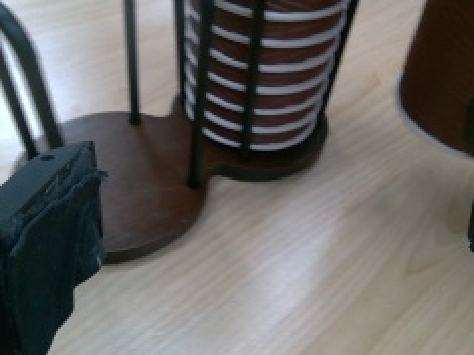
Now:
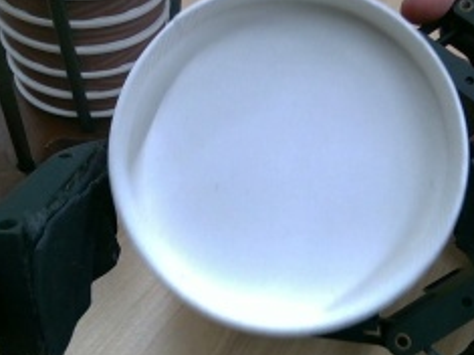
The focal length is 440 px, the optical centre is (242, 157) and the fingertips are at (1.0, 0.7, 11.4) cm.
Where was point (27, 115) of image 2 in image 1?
[200, 140]
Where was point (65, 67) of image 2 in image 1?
[244, 103]
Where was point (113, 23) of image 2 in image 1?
[291, 69]
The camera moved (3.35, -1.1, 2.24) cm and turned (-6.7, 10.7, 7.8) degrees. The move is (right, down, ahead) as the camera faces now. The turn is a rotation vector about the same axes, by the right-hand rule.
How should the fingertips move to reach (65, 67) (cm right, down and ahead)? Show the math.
In image 1: (244, 103)
Lens distortion: small
Without the rotation = (244, 103) rotated by (6.7, -10.7, -7.8) degrees = (149, 54)
Disparity in x = 149 - 65 = 84 px
Pixels from centre = 149 - 242 = -93 px
Depth = (focal length × move right - pixels from centre × move ahead) / disparity = (440 × 3.35 - (-93) × 2.24) / 84 = (1474 - (-208.32)) / 84 = 1682.32 / 84 = 20.0 cm
Right of the camera = (x - centre x) × depth / focal length = (65 - 242) × 20.0 / 440 = -8.0 cm
Down from the camera = (y - centre y) × depth / focal length = (67 - 157) × 20.0 / 440 = -4.1 cm
From the fingertips = (right, down, depth) - fingertips = (-8.0, -4.1, 20.0) - (1.0, 0.7, 11.4) = (-9.0, -4.8, 8.6) cm
Between the fingers? no
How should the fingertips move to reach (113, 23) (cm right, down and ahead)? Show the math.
In image 1: (291, 69)
Lens distortion: small
Without the rotation = (291, 69) rotated by (6.7, -10.7, -7.8) degrees = (193, 14)
Disparity in x = 193 - 113 = 80 px
Pixels from centre = 193 - 242 = -49 px
Depth = (focal length × move right - pixels from centre × move ahead) / disparity = (440 × 3.35 - (-49) × 2.24) / 80 = (1474 - (-109.76)) / 80 = 1583.76 / 80 = 19.8 cm
Right of the camera = (x - centre x) × depth / focal length = (113 - 242) × 19.8 / 440 = -5.8 cm
Down from the camera = (y - centre y) × depth / focal length = (23 - 157) × 19.8 / 440 = -6.0 cm
From the fingertips = (right, down, depth) - fingertips = (-5.8, -6.0, 19.8) - (1.0, 0.7, 11.4) = (-6.8, -6.7, 8.4) cm
Between the fingers? no
